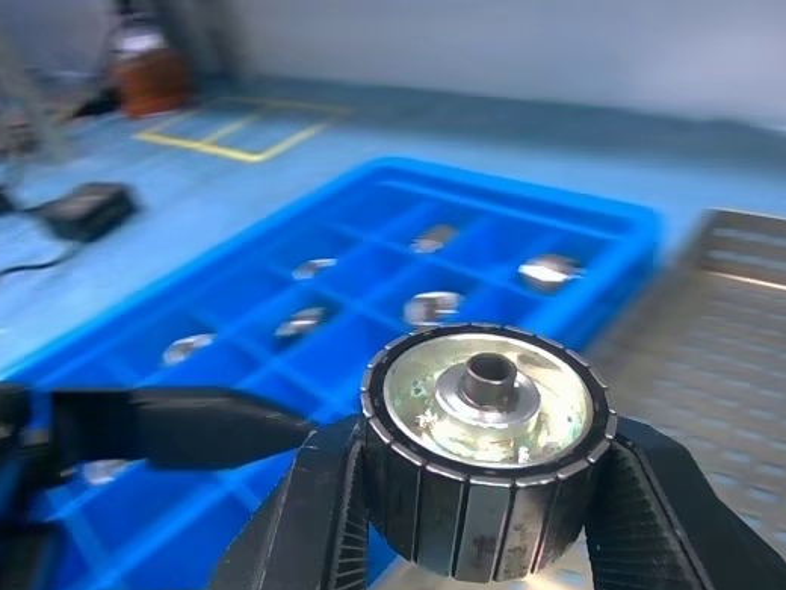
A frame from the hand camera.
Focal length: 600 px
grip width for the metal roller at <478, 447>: 3.2 cm.
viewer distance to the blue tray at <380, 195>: 46.5 cm.
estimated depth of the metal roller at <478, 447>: 7.9 cm.
